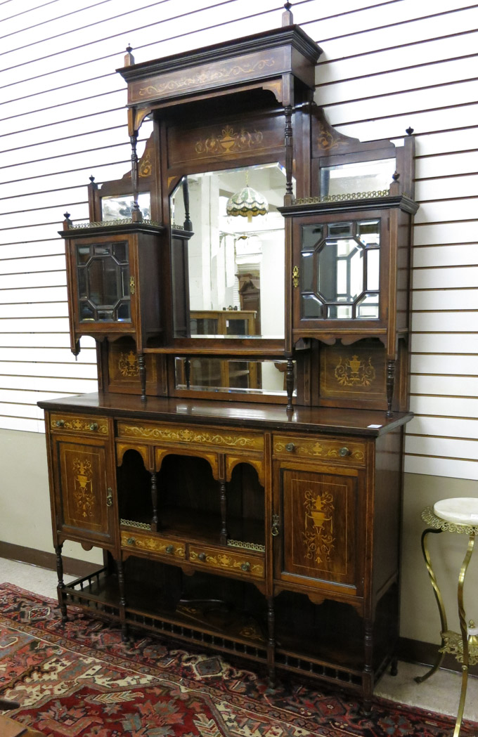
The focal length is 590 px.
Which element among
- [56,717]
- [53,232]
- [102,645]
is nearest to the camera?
[56,717]

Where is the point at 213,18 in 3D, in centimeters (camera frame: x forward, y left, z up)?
(336, 15, 200)

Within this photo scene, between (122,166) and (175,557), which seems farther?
(122,166)

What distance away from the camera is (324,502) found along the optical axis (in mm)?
2617

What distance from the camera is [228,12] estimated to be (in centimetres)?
330

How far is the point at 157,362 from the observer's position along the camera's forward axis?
3576mm

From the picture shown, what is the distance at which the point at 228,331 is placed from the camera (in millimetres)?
3289

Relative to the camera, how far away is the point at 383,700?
274cm

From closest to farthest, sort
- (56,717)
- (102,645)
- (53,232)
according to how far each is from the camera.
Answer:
(56,717)
(102,645)
(53,232)

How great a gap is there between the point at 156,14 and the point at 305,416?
2652 mm

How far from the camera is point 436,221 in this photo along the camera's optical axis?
2814 mm

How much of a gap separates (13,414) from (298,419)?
2.72m

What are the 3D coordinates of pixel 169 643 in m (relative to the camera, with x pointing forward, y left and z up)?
(3.24, 0.39, -1.52)

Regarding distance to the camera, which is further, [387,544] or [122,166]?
[122,166]

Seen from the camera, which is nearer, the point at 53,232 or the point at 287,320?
the point at 287,320

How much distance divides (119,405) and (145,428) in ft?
0.91

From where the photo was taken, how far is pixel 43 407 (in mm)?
3449

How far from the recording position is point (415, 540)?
3.00 m

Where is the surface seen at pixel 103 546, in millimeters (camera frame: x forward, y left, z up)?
(3367, 776, -1020)

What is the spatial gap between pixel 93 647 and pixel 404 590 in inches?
67.9

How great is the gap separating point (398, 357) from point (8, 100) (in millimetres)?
3490

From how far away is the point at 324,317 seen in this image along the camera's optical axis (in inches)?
109

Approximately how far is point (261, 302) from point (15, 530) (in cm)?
283
